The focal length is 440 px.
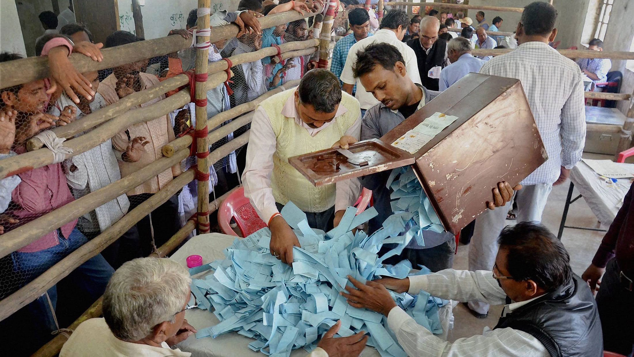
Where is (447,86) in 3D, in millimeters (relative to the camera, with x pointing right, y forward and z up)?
(1410, 4820, 993)

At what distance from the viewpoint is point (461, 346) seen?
156 cm

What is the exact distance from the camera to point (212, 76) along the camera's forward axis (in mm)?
3250

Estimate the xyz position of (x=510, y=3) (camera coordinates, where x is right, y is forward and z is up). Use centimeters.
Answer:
(619, 1421, 559)

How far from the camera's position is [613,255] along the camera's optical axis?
2602mm

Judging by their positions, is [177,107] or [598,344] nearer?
[598,344]

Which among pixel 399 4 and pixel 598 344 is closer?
pixel 598 344

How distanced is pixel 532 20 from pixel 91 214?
2972 millimetres

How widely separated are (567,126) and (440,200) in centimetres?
171

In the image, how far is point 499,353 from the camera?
1482mm

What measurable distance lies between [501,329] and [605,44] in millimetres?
10140

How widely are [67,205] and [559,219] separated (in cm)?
468

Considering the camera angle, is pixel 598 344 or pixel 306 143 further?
pixel 306 143

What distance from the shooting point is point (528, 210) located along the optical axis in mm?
3178

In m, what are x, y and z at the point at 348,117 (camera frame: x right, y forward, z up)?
(0.18, 2.47, 0.34)

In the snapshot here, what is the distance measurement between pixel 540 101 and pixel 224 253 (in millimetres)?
2152

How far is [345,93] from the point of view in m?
2.53

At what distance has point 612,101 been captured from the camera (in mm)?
7824

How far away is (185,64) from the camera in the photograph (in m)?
3.04

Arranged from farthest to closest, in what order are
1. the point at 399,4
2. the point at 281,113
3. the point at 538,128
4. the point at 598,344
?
the point at 399,4 > the point at 538,128 > the point at 281,113 > the point at 598,344

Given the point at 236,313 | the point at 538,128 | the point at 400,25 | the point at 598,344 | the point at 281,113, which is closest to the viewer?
the point at 598,344

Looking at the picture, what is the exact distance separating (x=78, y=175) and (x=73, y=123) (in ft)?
0.99

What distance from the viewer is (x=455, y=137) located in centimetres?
163
